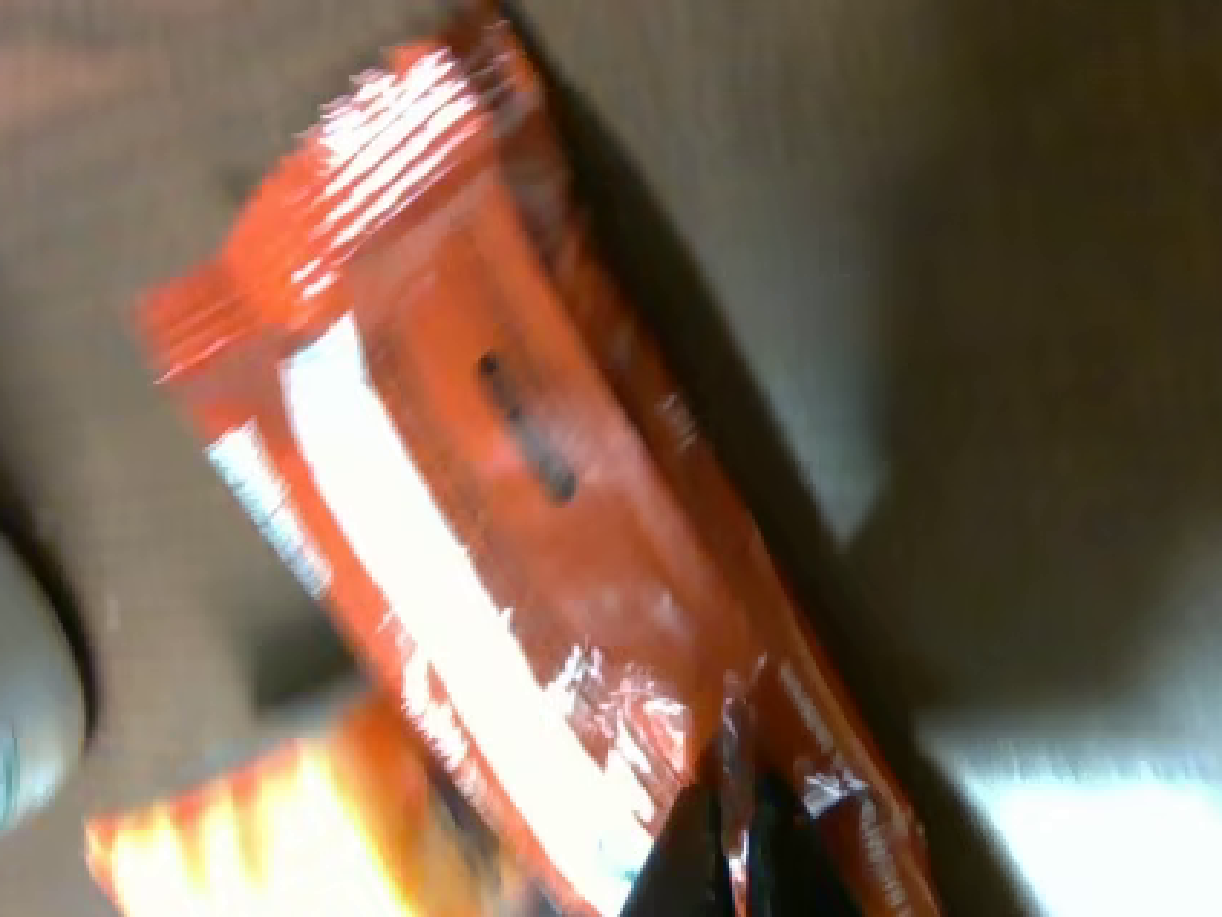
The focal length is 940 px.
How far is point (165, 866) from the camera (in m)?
0.101
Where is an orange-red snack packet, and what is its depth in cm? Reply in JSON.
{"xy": [407, 359], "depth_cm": 8.5}
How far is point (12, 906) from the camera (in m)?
0.199
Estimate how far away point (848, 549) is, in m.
0.093
